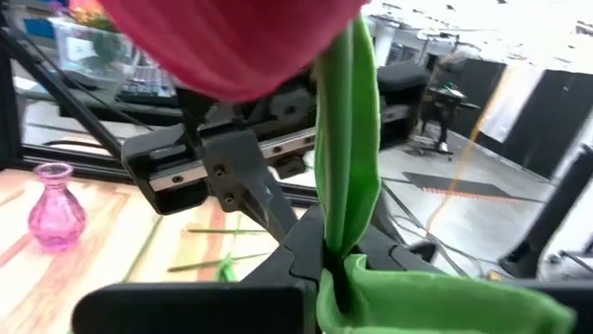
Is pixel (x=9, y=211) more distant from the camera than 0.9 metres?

no

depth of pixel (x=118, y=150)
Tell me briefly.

Around 0.55 metres.

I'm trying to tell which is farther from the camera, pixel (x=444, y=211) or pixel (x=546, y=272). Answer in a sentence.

That would be pixel (x=444, y=211).

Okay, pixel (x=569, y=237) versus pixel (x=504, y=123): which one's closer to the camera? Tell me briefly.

Pixel (x=569, y=237), by the look of it.

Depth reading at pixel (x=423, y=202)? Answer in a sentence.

Its depth is about 3.06 metres.

